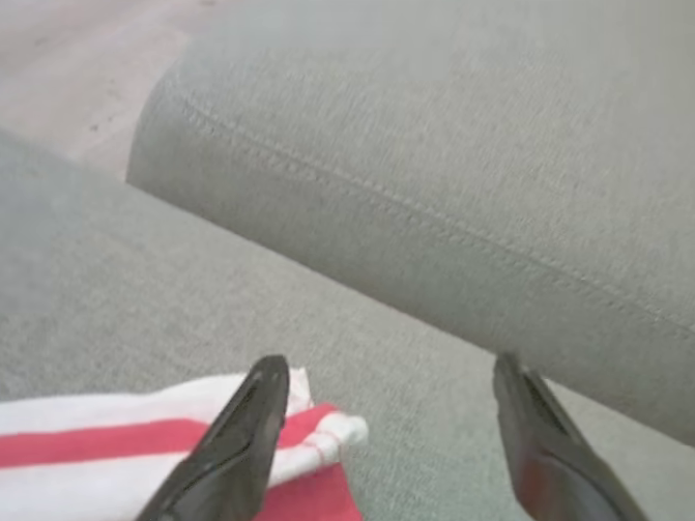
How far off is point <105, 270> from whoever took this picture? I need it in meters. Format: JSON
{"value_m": 0.185}
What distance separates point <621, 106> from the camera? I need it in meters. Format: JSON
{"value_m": 0.368}
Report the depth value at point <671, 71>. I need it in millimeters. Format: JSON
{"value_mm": 433}
